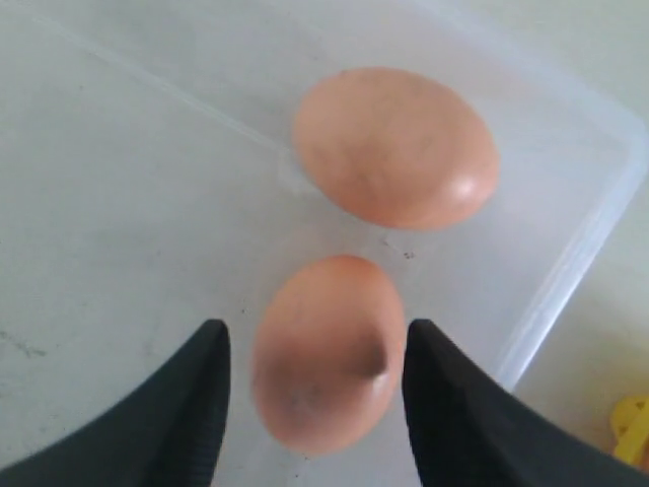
Is my end effector aligned on the brown egg at (390, 144) inside 30 mm? Yes or no?
No
How far away along the pointing direction is the brown egg at (390, 144) from the gripper fingertips? Roughly is fine.
13 mm
